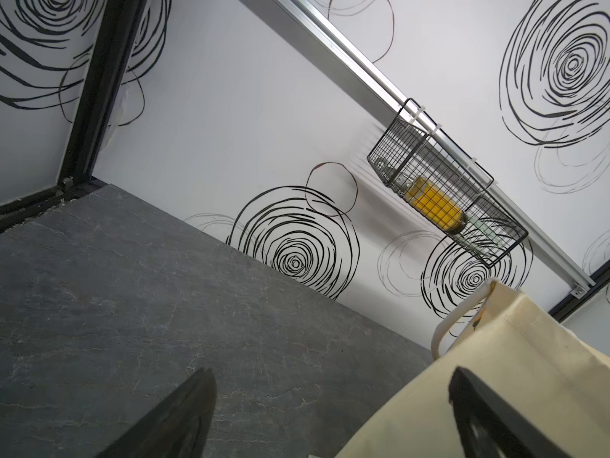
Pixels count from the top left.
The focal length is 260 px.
The canvas bag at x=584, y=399 — depth (cm)? Reply in plain English.

Approximately 18.3 centimetres.

Is the target, the canvas bag, left or right of where the fingers are? Reply in plain English.

Hmm, right.

in gripper frame, up/down to the canvas bag (cm)? Reply in plain English.

A correction of 9.5 centimetres down.

